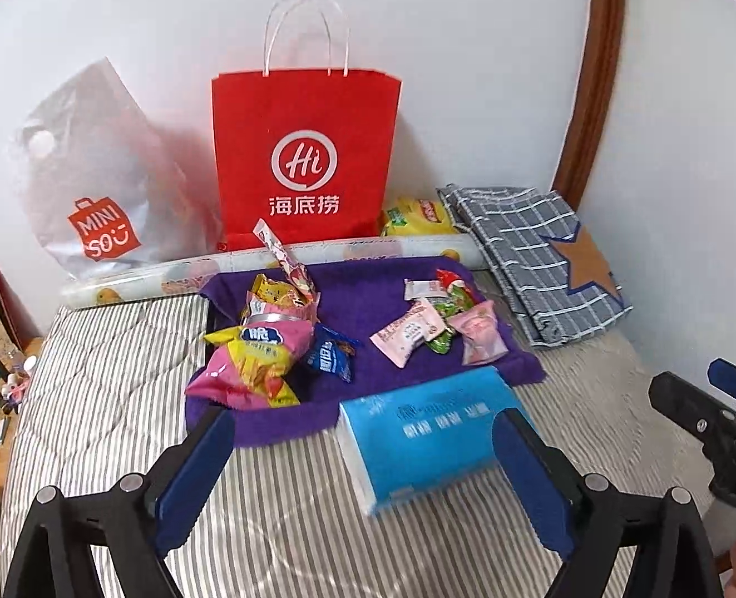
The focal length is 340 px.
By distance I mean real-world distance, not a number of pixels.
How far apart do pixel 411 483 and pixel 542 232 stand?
1.668 ft

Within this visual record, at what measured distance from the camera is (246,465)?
266 millimetres

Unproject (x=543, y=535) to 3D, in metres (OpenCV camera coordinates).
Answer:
(0.046, 0.061, 0.065)

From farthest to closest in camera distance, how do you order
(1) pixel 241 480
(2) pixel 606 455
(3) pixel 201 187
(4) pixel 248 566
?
(3) pixel 201 187
(2) pixel 606 455
(1) pixel 241 480
(4) pixel 248 566

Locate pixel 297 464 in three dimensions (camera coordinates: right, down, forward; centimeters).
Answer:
(-6.3, 14.7, 27.5)

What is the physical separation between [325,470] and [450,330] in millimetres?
202

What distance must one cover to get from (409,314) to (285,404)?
17.5 cm

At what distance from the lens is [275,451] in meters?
0.28

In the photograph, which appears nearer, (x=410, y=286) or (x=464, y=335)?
(x=464, y=335)

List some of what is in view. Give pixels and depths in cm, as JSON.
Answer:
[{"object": "light blue soft rectangular pack", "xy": [425, 437], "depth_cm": 24.6}, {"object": "yellow packet", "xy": [417, 214], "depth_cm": 56.6}, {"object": "pale pink flat sachet", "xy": [411, 331], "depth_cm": 37.4}, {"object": "small dark blue packet", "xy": [333, 359], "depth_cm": 33.8}, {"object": "brown star", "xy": [586, 264], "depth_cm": 51.5}, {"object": "translucent plastic shopping bag", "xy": [90, 181], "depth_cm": 28.6}]

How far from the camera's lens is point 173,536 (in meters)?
0.06

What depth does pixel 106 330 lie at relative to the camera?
1.170 ft

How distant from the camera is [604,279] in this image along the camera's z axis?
496 millimetres

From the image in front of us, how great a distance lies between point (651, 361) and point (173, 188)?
0.87 meters

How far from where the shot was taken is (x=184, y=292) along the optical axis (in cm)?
41.4

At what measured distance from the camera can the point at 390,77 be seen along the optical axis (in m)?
0.36

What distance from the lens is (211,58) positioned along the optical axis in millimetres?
371

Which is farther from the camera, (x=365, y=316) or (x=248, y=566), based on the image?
(x=365, y=316)
